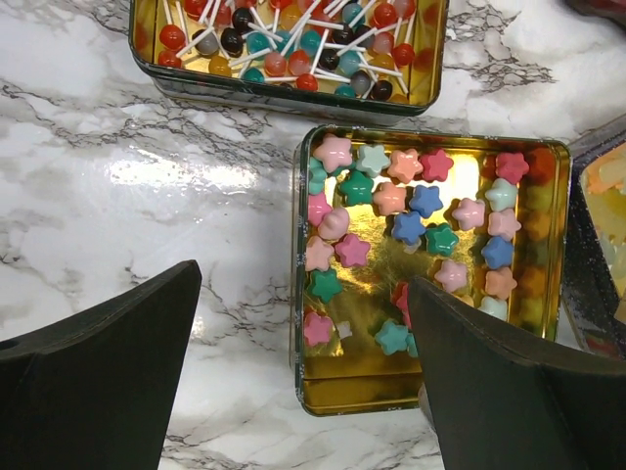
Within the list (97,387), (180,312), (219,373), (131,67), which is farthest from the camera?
(219,373)

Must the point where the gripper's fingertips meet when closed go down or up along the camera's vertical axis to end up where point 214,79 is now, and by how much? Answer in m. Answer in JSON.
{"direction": "up", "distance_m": 0.103}

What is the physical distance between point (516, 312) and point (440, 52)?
195 millimetres

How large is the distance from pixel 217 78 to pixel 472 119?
18.7 cm

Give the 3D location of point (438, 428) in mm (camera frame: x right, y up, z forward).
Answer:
(37, -56, 113)

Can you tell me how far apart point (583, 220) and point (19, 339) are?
29.8cm

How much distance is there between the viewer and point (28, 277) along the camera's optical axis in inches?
9.44

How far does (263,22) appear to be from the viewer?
0.794 ft

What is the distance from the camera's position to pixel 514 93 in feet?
0.939

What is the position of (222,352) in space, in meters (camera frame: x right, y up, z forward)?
(-0.065, -0.078, 0.266)

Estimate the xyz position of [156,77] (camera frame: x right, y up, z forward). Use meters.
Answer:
(-0.084, 0.086, 0.201)

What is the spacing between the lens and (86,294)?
24.7cm

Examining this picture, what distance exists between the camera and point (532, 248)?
27.3cm

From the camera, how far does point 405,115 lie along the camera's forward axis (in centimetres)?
22.6

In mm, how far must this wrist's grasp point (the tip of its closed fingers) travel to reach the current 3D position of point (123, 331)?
68

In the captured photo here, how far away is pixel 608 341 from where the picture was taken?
0.926 ft

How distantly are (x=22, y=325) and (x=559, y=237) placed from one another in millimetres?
355

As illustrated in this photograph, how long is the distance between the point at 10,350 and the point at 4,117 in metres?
0.218

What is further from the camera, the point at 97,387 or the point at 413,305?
the point at 413,305

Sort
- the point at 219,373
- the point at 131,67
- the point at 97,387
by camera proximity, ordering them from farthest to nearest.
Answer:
the point at 219,373, the point at 131,67, the point at 97,387

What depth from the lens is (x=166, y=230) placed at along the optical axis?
0.252 metres

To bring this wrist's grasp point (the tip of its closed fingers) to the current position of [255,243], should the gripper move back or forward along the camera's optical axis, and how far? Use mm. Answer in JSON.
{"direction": "forward", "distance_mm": 113}

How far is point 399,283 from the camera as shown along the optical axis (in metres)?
0.279

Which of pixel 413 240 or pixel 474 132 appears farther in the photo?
pixel 474 132

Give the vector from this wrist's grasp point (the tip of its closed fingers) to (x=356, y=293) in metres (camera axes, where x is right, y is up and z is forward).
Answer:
(0.036, -0.019, 0.124)

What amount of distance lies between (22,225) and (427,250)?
0.869ft

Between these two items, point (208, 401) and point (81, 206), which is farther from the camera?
point (208, 401)
